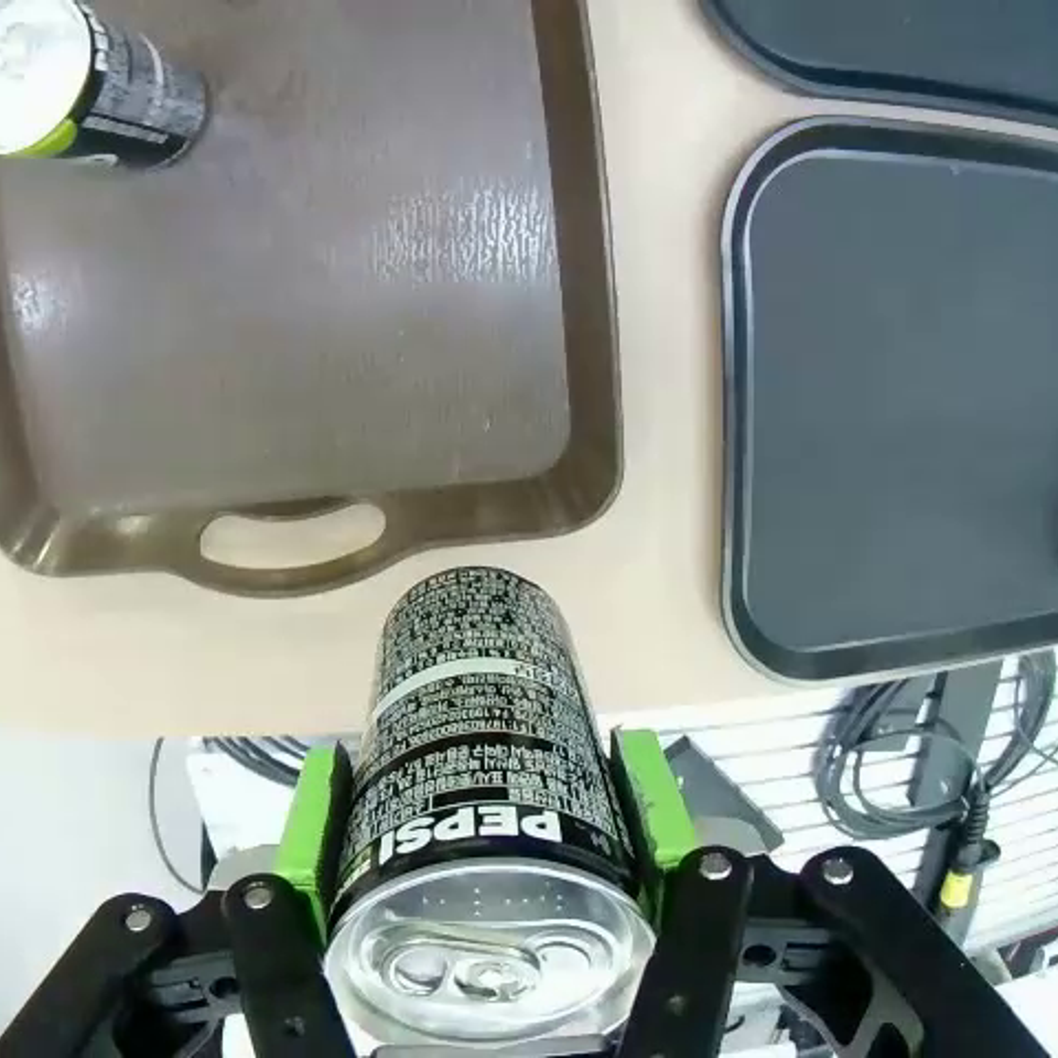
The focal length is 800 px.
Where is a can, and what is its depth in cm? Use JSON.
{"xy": [488, 924], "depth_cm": 10.3}
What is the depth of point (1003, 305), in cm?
30.4
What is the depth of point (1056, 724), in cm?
57.6
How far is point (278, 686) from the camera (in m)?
0.39
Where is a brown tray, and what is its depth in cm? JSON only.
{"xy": [351, 307], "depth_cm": 31.7}
